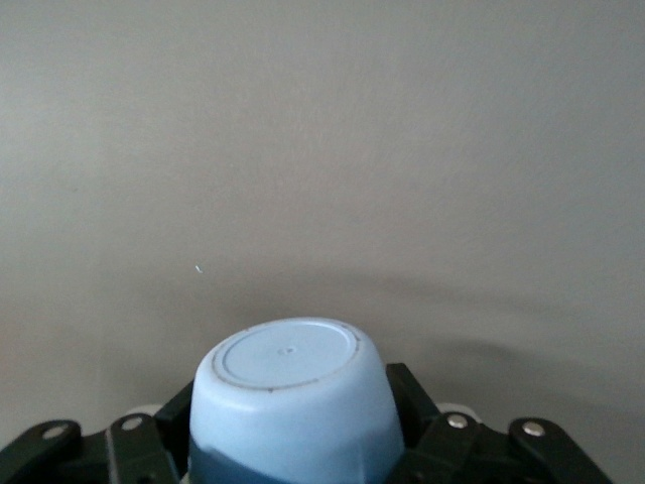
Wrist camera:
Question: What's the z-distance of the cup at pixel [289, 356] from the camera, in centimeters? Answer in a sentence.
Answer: Relative to the camera, the cup at pixel [289, 356] sits at a depth of 12.3 cm.

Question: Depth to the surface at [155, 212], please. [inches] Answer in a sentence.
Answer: From where the picture was taken, the surface at [155, 212] is about 13.4 in away.

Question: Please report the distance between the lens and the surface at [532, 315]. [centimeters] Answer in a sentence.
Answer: The camera is separated from the surface at [532, 315] by 19.8 cm.

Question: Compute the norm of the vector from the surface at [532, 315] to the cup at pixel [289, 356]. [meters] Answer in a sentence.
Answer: The segment joining the surface at [532, 315] and the cup at pixel [289, 356] has a length of 0.140 m.

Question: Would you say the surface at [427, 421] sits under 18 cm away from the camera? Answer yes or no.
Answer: yes

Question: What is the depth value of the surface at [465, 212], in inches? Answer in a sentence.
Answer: The camera sees the surface at [465, 212] at a depth of 8.3 in.

